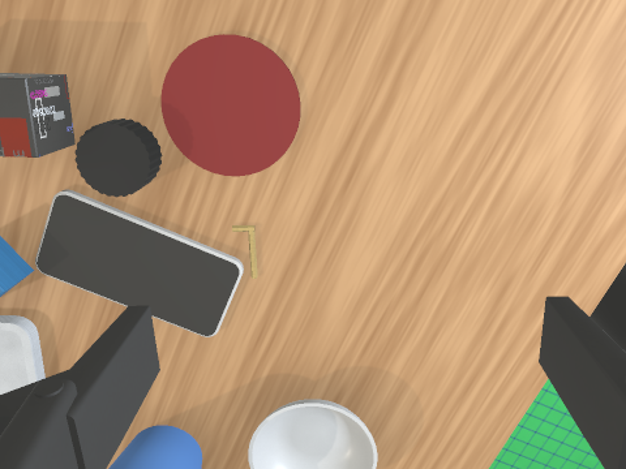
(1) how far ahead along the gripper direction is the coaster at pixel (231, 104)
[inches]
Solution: 10.3 in
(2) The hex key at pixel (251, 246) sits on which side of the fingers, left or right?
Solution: Left
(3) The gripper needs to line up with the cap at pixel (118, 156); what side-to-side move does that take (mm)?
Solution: 148 mm left
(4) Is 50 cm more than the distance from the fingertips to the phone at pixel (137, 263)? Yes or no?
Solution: Yes
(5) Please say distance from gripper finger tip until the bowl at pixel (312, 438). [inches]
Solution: 14.0 in
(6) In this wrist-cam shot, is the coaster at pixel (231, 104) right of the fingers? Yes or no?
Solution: No
